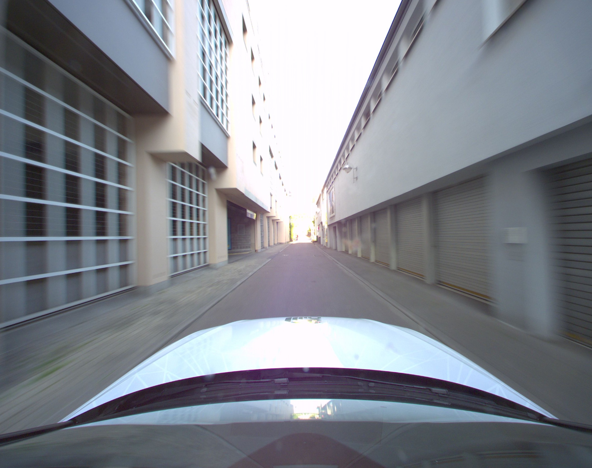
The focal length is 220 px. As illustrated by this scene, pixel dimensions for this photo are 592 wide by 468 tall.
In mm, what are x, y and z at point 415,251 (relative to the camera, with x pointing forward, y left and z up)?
(7567, -3938, -643)

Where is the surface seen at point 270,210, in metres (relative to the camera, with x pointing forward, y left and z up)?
(20.80, 2.80, 2.05)

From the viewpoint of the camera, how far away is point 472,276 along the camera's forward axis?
5.05 m

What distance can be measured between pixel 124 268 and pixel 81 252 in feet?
3.63

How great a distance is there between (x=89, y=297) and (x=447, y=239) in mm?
8410

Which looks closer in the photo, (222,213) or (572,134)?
(572,134)

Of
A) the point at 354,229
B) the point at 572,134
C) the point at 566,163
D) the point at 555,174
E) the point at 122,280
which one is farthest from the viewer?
the point at 354,229

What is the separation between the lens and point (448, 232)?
585cm

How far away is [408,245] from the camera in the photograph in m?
8.06

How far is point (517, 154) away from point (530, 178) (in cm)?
39

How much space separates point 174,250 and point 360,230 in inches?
423

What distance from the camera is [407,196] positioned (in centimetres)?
730

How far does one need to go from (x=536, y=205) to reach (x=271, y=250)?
66.3 feet

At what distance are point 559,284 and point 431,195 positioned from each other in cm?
376

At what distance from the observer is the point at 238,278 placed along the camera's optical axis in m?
7.74

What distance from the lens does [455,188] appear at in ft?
18.1

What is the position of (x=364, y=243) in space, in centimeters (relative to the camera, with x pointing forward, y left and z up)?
(1391, -401, -69)

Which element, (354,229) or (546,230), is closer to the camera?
(546,230)

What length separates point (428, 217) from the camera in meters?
6.39

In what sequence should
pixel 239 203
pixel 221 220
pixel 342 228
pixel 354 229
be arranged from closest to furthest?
pixel 221 220
pixel 239 203
pixel 354 229
pixel 342 228

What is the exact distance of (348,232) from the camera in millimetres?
17029

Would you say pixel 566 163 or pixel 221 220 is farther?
pixel 221 220

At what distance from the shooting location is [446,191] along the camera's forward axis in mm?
5896
